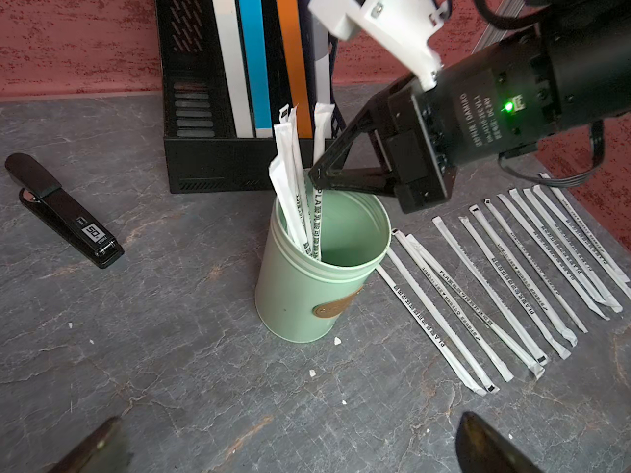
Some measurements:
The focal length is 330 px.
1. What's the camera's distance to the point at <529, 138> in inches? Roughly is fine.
Its depth is about 8 inches.
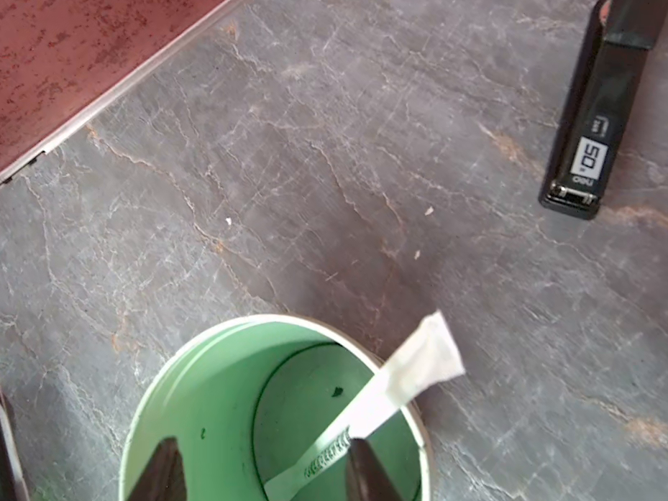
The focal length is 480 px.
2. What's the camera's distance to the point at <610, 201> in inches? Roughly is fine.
Its depth is about 13 inches.
